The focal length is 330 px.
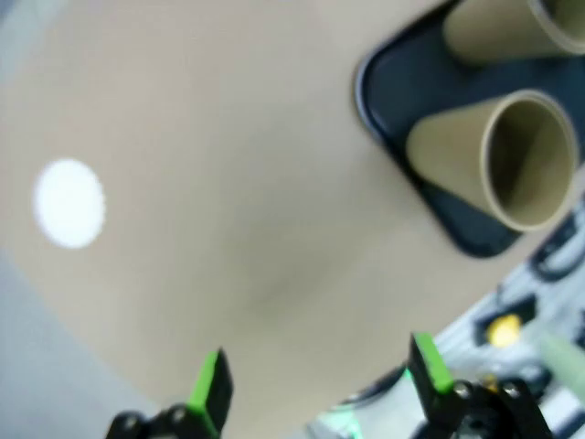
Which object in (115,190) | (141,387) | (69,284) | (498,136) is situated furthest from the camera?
(141,387)

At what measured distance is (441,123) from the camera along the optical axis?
232 millimetres

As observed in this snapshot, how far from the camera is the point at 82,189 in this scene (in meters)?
0.315

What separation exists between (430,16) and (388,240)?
0.761 feet

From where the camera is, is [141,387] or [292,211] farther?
[141,387]

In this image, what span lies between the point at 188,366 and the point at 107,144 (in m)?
0.279

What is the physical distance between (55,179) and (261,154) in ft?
0.790

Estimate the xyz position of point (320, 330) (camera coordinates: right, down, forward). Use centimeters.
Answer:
(3.1, 11.9, 36.3)

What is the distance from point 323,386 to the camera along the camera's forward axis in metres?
0.388

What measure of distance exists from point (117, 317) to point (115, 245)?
0.097 meters

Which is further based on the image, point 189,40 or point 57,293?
point 57,293

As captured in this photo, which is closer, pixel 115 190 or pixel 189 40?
pixel 189 40

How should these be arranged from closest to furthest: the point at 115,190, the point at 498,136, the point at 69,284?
the point at 498,136 → the point at 115,190 → the point at 69,284

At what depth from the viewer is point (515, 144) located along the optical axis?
9.03 inches

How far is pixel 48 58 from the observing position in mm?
271

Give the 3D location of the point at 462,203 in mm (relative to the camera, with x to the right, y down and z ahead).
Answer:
(178, -22, 321)

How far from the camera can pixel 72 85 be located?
11.12 inches

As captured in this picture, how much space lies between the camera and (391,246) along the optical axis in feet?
1.102

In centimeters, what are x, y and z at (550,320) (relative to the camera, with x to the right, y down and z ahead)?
(55.1, 20.4, 54.0)

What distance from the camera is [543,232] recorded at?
330 mm

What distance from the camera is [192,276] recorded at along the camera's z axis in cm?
34.4

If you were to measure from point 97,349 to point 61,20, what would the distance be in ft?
1.370

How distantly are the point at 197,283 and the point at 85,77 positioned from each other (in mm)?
257
